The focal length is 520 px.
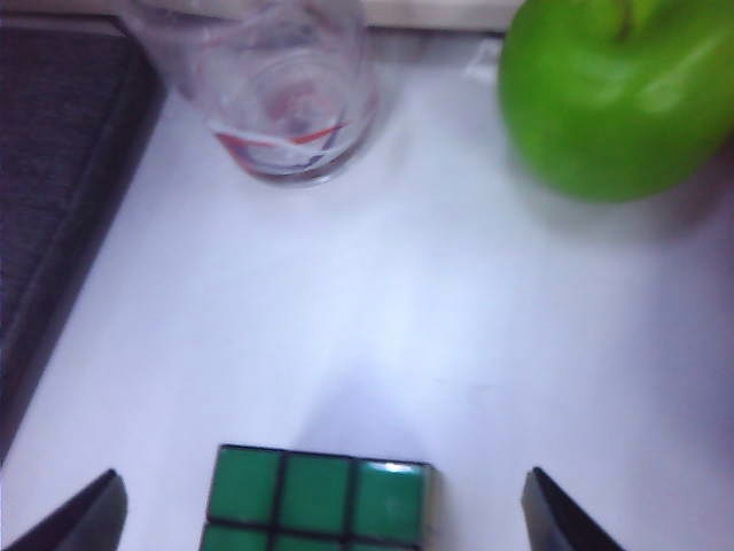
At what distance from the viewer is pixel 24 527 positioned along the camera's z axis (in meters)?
0.202

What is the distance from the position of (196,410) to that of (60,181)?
0.122m

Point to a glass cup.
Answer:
(293, 96)

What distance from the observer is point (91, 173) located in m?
0.242

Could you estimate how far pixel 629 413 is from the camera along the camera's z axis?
18.2cm

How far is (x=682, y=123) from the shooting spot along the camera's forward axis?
16.1 cm

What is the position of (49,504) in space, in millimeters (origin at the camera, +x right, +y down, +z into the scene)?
(-126, 90, 204)

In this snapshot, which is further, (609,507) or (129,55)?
(129,55)

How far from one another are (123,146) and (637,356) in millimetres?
245

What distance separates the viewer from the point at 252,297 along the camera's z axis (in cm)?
22.0

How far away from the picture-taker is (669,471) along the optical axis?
0.175 m

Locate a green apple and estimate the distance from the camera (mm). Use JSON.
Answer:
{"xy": [619, 96], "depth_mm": 158}

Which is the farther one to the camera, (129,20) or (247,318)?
(247,318)

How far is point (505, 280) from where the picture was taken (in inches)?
8.08

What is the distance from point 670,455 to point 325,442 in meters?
0.120

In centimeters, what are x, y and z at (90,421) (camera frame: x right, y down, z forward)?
(-11.5, 6.0, 21.3)

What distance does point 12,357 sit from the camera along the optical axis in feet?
0.711

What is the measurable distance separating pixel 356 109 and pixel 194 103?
0.064 m
